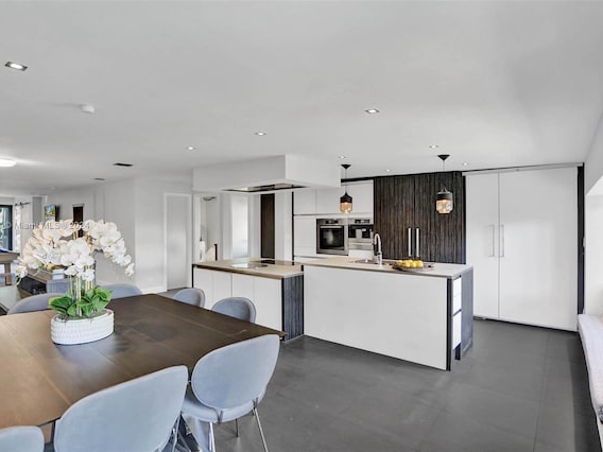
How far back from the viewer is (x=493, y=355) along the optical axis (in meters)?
3.90

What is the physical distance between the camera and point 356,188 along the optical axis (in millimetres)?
6498

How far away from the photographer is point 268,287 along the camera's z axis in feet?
14.1

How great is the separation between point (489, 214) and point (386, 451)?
4.14 m

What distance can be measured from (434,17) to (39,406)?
2.06 m

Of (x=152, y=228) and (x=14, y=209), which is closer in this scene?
(x=152, y=228)

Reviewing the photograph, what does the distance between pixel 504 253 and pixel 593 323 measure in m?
1.42

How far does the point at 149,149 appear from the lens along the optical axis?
159 inches

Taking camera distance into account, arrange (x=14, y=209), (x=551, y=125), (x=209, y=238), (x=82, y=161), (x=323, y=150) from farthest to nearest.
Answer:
(x=14, y=209) > (x=209, y=238) > (x=82, y=161) > (x=323, y=150) > (x=551, y=125)

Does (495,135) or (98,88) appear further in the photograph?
(495,135)

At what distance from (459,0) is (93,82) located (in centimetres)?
194

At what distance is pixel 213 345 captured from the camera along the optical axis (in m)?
1.90

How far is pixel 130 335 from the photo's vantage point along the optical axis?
202 cm

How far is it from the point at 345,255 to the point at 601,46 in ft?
16.4

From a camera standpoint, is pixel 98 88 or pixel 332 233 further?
pixel 332 233

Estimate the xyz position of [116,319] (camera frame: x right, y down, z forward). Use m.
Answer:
(-1.22, 0.62, 2.35)

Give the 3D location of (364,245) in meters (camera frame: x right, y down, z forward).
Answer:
(1.10, 0.34, 6.34)

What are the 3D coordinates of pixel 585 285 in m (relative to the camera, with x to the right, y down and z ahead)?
(3.50, 0.74, 4.54)

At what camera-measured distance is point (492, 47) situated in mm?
1685

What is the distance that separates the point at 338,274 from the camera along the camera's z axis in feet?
13.7

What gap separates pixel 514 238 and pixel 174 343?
4907 mm

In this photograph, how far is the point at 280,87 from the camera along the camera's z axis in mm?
2191

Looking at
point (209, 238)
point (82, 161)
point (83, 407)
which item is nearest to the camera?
point (83, 407)
